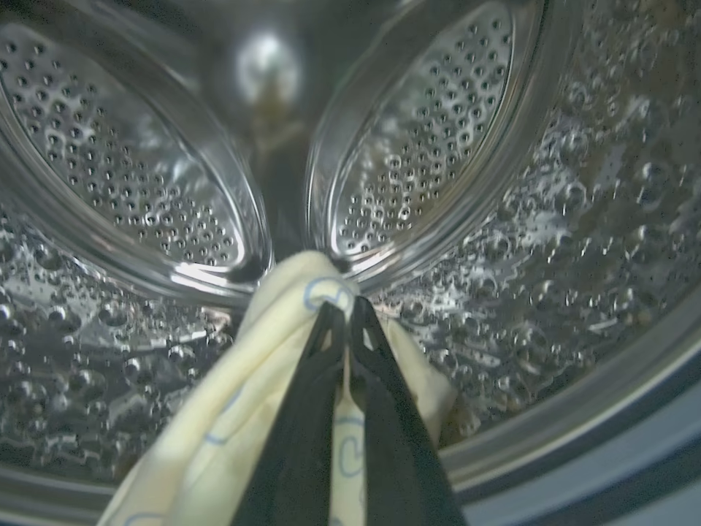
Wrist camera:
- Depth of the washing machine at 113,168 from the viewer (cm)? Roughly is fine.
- 31 cm.
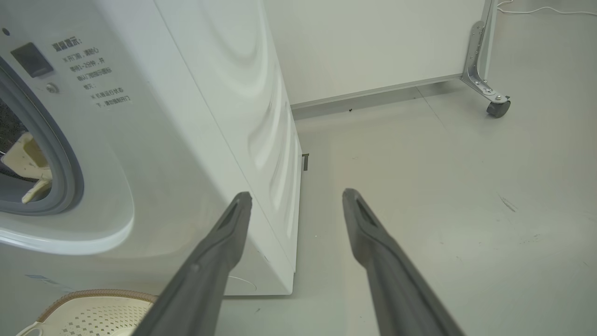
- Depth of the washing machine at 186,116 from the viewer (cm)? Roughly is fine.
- 18 cm.
